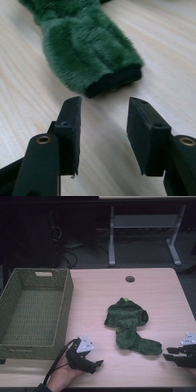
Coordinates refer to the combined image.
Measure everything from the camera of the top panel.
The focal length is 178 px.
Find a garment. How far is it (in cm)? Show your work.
Location: (90, 53)
Edges: (45, 55), (114, 23)
Size in pixels = √((114 − 45)² + (55 − 23)²) = 76 px
Actual size ≈ 6.4 cm
Distance from the camera = focal length × actual size / size in pixels = 178 × 6.4 / 76 = 15.0 cm
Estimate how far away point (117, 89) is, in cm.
13.9
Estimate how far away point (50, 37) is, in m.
0.141
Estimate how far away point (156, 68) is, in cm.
14.1
